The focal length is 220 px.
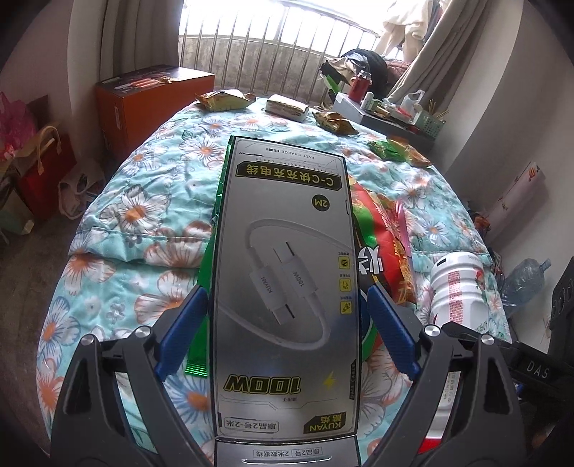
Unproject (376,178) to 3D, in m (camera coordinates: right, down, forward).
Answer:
(0.130, -0.074, 0.306)

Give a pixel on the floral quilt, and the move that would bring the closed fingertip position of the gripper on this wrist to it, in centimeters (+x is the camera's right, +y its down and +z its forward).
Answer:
(118, 230), offset (-15.0, -3.3, 2.2)

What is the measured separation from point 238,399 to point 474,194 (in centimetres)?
190.8

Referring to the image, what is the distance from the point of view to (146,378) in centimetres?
4.6

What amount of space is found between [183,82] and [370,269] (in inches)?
36.21

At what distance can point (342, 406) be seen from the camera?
8.8cm

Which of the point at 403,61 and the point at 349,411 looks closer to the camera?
the point at 349,411

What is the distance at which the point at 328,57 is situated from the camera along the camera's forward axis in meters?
1.67

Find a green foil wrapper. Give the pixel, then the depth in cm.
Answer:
(200, 352), 11.9 cm

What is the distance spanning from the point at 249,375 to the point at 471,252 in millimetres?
358

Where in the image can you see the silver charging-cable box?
[283, 273]

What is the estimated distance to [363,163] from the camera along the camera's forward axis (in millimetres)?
316

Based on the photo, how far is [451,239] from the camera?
256mm

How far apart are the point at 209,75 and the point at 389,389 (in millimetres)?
1078

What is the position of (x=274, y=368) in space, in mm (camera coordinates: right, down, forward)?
(-7, 69, 94)

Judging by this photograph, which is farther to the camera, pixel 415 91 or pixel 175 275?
pixel 415 91

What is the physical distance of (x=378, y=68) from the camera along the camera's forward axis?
1.15 meters

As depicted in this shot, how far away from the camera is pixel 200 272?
0.473 ft

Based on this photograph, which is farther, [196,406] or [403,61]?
[403,61]

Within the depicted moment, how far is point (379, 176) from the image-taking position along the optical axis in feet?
1.02
